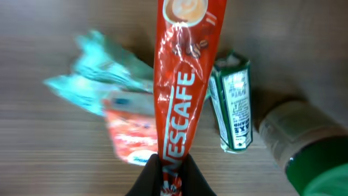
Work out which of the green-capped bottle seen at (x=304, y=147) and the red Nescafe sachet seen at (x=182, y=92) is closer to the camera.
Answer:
The red Nescafe sachet.
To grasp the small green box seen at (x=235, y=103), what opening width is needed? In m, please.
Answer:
About 0.035 m.
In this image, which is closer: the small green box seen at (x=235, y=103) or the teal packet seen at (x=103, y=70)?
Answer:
The teal packet.
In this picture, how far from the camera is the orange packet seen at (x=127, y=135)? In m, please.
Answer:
About 0.144 m.
